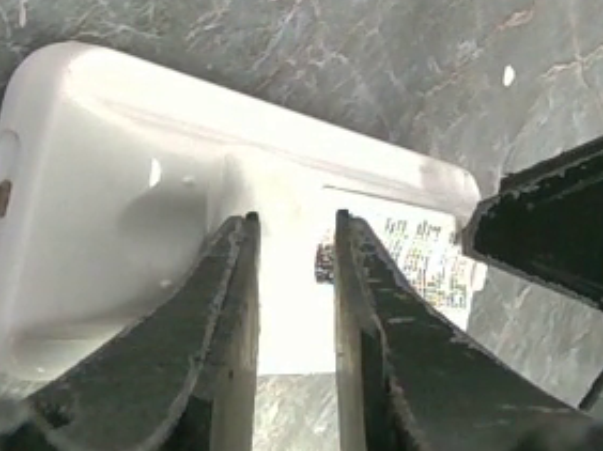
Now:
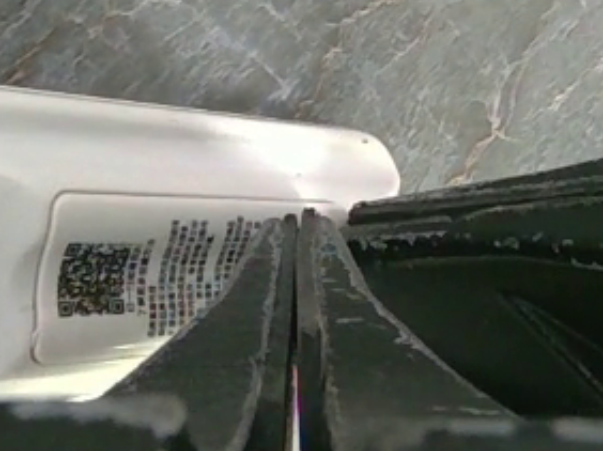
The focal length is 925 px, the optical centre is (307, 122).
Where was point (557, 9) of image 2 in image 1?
[537, 106]
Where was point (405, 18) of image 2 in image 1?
[459, 96]
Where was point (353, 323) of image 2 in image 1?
on the gripper
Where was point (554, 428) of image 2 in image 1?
on the gripper
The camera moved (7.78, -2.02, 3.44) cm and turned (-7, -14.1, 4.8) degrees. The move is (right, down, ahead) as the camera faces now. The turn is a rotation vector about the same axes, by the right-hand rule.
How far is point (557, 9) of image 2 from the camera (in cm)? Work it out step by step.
In image 1: (537, 106)
Lens distortion: small
With the camera's turn undone = (537, 106) rotated by (7, 14.1, -4.8) degrees = (797, -47)
Disparity in x = 797 - 557 = 240 px
Pixels from centre = 797 - 307 = 490 px
Depth = (focal length * move right - pixels from centre * move ahead) / disparity = (925 * 7.78 - 490 * 3.44) / 240 = (7196.5 - 1685.6) / 240 = 5510.9 / 240 = 23.0 cm
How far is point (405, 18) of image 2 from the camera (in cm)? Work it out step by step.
In image 1: (459, 96)
Lens distortion: small
With the camera's turn undone = (459, 96) rotated by (7, 14.1, -4.8) degrees = (703, -49)
Disparity in x = 703 - 405 = 298 px
Pixels from centre = 703 - 307 = 396 px
Depth = (focal length * move right - pixels from centre * move ahead) / disparity = (925 * 7.78 - 396 * 3.44) / 298 = (7196.5 - 1362.24) / 298 = 5834.26 / 298 = 19.6 cm
